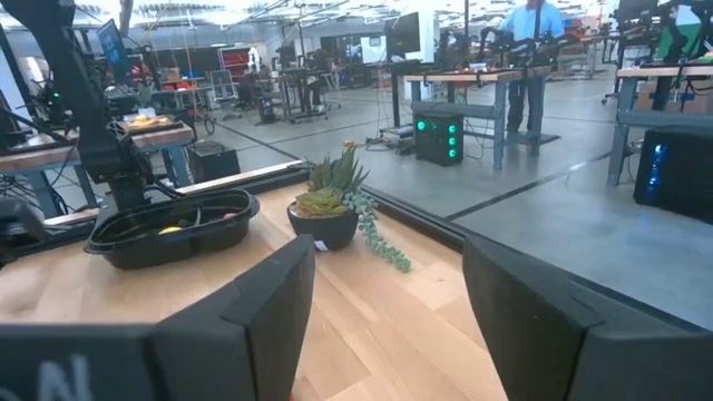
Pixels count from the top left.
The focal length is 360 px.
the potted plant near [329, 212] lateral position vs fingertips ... 4.6 cm left
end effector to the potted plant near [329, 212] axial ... 34.8 cm
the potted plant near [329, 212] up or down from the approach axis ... down
